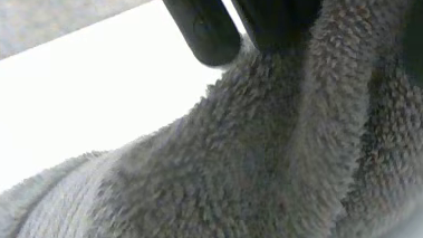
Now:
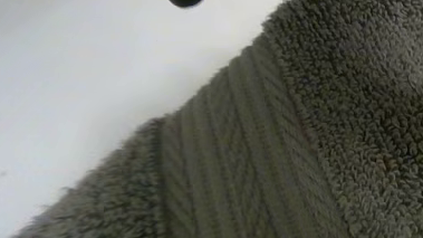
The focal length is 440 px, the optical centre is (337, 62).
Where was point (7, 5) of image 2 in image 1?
[110, 27]
